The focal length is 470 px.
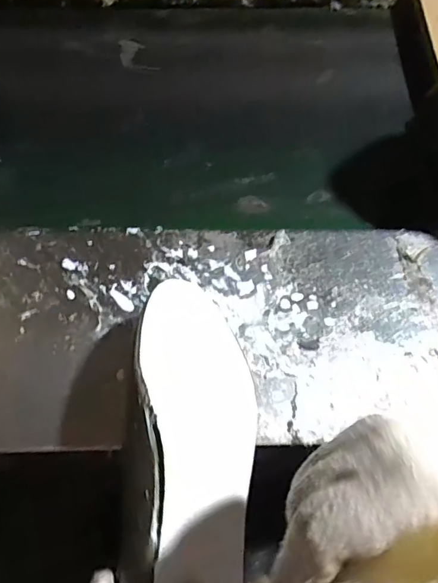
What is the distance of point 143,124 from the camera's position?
580 mm

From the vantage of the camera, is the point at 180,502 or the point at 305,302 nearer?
the point at 180,502

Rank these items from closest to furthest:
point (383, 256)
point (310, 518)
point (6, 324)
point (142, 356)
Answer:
point (310, 518) → point (142, 356) → point (6, 324) → point (383, 256)

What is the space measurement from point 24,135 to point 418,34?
0.545m

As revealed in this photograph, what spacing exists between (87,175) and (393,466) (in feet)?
1.648

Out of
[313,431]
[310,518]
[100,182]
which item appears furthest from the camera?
[100,182]

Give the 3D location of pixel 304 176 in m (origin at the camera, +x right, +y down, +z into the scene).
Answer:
(0.100, -0.134, 0.549)

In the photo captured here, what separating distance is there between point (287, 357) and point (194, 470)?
0.478 feet

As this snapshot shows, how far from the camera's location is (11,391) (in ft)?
1.273

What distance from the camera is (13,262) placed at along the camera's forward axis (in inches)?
18.12

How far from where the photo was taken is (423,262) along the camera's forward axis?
0.464 metres

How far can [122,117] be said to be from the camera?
0.588 metres

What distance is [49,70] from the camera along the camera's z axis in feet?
2.104

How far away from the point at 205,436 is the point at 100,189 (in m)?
0.362

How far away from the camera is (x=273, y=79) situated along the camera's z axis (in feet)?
2.071

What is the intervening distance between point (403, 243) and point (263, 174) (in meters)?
0.182

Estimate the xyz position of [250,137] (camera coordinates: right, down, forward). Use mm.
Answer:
(38, -186, 569)

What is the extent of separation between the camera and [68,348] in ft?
1.353

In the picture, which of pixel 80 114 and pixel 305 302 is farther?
pixel 80 114

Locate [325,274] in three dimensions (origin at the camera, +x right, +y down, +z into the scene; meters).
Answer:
(0.104, -0.016, 0.456)

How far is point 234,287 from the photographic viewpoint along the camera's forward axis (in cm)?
44.7

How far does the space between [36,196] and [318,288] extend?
1.142 feet

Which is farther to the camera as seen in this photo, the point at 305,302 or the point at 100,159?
the point at 100,159
